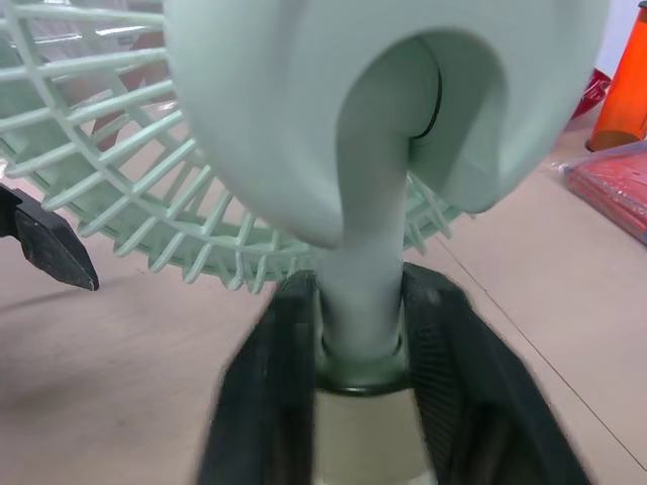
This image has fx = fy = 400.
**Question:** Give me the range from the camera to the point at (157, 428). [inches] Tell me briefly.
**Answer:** Close to 7.4 inches.

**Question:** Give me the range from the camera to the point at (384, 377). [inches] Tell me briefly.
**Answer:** Close to 3.4 inches.

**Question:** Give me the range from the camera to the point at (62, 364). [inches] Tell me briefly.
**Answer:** Close to 8.7 inches.

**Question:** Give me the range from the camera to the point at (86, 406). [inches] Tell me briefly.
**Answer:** Close to 7.8 inches.

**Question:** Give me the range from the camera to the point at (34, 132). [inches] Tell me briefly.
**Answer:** Close to 2.6 inches.

